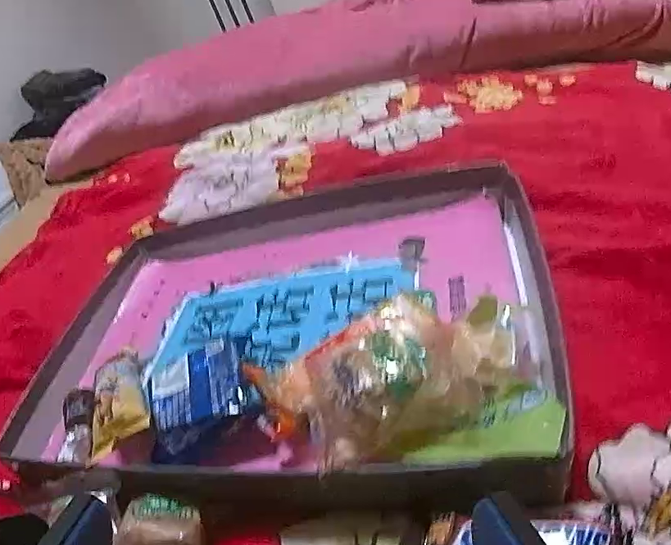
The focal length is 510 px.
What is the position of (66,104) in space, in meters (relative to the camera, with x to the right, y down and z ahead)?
(-1.204, -0.830, 2.007)

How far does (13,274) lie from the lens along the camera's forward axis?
0.544 meters

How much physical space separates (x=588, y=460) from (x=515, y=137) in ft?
0.934

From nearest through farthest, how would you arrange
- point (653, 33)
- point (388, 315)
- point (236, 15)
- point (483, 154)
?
point (388, 315), point (483, 154), point (653, 33), point (236, 15)

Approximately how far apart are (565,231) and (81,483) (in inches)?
11.95

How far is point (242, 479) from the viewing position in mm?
182

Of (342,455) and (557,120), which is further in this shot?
(557,120)

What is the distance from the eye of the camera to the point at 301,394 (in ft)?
0.707

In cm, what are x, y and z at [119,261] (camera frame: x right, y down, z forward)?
(-17.6, -1.3, 38.6)

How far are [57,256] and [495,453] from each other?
519 millimetres

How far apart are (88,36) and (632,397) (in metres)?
3.071

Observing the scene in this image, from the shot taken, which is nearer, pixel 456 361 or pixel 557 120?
pixel 456 361

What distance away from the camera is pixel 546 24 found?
1.970ft

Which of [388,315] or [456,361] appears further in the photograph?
[388,315]

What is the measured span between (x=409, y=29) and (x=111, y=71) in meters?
2.536

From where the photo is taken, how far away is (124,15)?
2.733m

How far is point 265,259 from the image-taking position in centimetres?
36.7

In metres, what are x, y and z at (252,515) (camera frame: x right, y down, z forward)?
(-0.035, 0.105, 0.198)

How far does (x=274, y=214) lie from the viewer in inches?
15.05

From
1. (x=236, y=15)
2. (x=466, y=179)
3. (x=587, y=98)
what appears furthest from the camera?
(x=236, y=15)

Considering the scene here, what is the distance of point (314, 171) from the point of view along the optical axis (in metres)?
0.448

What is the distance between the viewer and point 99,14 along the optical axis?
99.15 inches

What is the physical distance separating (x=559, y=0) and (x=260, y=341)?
660 millimetres
